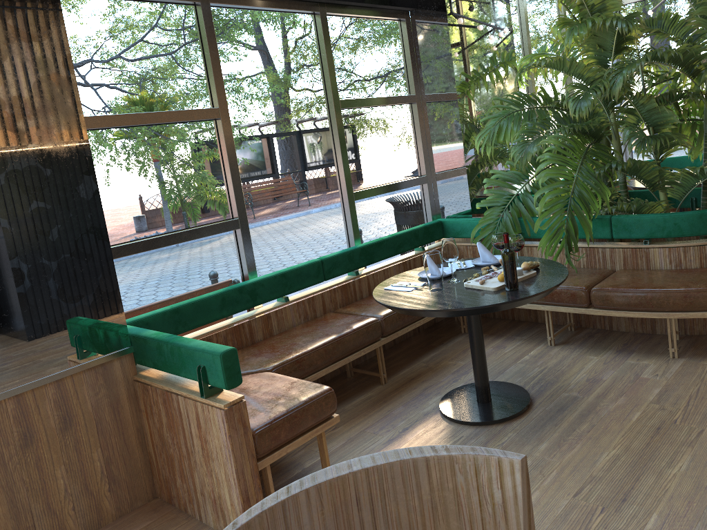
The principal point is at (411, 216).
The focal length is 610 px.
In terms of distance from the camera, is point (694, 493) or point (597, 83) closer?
point (694, 493)

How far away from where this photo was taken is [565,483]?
2.70 metres

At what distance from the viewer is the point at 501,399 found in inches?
140

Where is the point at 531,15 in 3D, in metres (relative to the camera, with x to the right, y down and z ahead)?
(1.34, -2.26, 6.91)

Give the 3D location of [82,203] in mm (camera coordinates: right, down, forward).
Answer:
(-1512, -55, 2814)

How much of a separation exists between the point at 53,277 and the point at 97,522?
116 centimetres

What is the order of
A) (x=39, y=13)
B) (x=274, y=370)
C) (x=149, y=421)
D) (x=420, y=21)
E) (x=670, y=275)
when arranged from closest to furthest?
(x=39, y=13)
(x=149, y=421)
(x=274, y=370)
(x=670, y=275)
(x=420, y=21)

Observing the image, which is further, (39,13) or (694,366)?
(694,366)

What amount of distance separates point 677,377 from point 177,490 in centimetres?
276

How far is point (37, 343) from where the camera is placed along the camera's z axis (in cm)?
266

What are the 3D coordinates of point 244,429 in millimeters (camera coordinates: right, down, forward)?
(-690, 884, 2536)

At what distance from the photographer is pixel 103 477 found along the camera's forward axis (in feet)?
9.38

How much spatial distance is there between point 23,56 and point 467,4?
3.52 m

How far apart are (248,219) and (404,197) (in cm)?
157

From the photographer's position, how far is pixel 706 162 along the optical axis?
459cm

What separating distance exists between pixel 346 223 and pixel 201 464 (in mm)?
2286

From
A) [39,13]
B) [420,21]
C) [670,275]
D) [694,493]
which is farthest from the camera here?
[420,21]

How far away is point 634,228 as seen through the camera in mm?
4208

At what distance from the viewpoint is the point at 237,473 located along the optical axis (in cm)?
251

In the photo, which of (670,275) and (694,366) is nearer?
(694,366)

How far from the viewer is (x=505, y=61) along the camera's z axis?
222 inches

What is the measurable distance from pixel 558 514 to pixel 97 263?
2321mm

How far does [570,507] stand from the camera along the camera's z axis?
2.53 m
